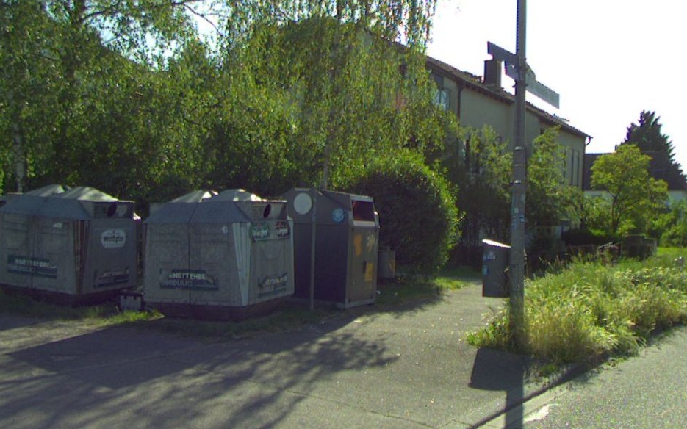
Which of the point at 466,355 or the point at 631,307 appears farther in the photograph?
the point at 631,307

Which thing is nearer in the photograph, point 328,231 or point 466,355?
point 466,355

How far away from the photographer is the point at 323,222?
10.9 metres

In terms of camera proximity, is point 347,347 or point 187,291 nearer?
point 347,347

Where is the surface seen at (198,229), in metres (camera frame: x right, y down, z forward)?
(-1.77, 0.17, 8.69)

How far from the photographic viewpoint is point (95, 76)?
52.7 ft

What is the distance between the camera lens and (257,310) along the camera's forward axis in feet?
30.0

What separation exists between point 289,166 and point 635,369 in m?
7.96

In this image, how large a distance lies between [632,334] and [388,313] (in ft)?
10.4

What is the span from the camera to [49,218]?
9.34 metres

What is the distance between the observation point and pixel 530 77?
955 cm

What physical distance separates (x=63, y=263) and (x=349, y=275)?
13.3 ft

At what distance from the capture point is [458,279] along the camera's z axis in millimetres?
16779

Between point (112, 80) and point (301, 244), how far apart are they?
5503mm

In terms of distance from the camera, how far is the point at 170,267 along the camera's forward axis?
8835mm

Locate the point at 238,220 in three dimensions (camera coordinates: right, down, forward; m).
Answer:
(-1.24, 0.07, 8.49)

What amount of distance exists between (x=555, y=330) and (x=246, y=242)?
12.0 feet

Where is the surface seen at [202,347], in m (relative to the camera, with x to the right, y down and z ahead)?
(-1.44, 1.31, 7.31)

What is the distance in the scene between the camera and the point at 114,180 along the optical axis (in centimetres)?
1397

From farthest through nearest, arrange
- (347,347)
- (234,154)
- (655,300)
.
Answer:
(234,154)
(655,300)
(347,347)

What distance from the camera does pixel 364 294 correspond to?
11290 millimetres

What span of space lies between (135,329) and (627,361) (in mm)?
5680

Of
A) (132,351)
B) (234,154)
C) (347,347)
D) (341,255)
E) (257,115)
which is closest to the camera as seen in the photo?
(132,351)
